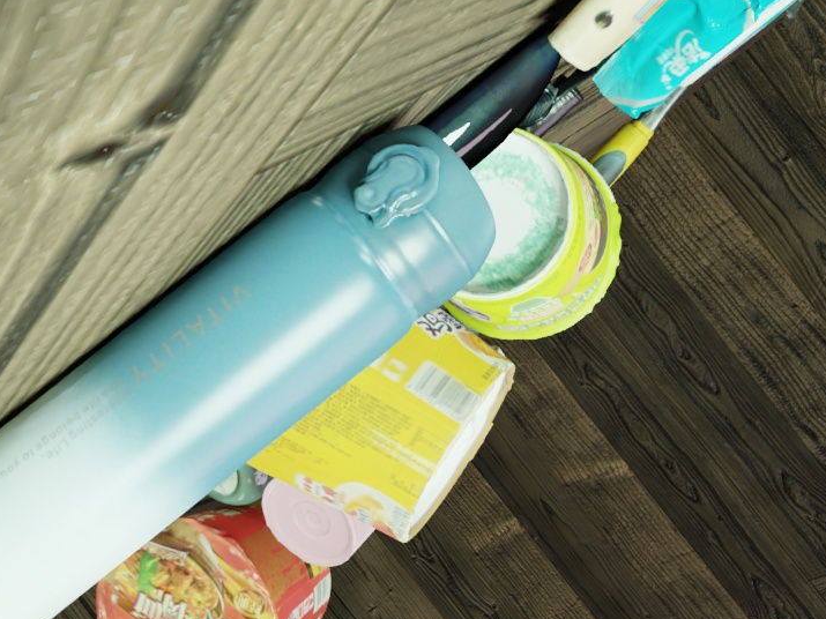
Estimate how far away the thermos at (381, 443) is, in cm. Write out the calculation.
Edge pixels: (447, 316), (318, 500)
True span across the line of sight ~ 14.4 cm
Span in pixels = sqrt((447 - 318)**2 + (500 - 316)**2) = 225 px
Focal length ~ 1060 px
Depth = focal length * true span / span in pixels = 1060 * 14.4 / 225 = 67.8 cm
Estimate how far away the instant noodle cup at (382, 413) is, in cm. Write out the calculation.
Edge pixels: (459, 322), (324, 502)
True span across the line of sight ~ 11.8 cm
Span in pixels = sqrt((459 - 324)**2 + (502 - 322)**2) = 225 px
Depth = focal length * true span / span in pixels = 1060 * 11.8 / 225 = 55.6 cm
